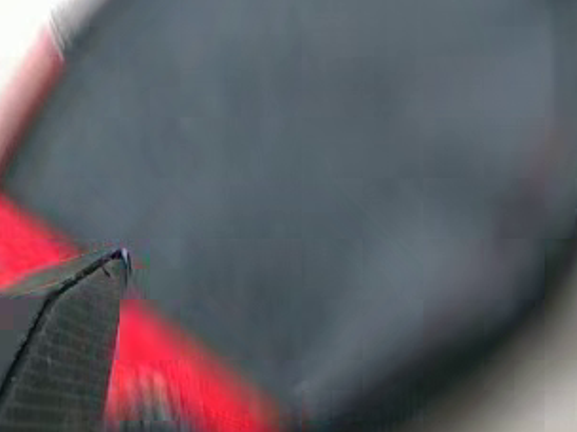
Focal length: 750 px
Query: Depth ordering question: the point at [16, 292] in front of the point at [287, 304] relative to the camera? Reply YES or NO.
Result: YES.
Query: quick check: the point at [179, 54] or the point at [310, 414] closer to cam? Answer in a sentence.
Result: The point at [310, 414] is closer.
Query: Distance of the point at [247, 429] from the lens (inches)? Tell me briefly.
Result: Roughly 5.9 inches from the viewpoint.
Query: The point at [154, 395] and the point at [124, 112]: which one is nearer to the camera? Tell me briefly.
Result: The point at [154, 395].
Query: Next, the distance between the point at [310, 414] and the point at [247, 429]. (in inches) Tell me briefly.
Result: About 0.5 inches apart.
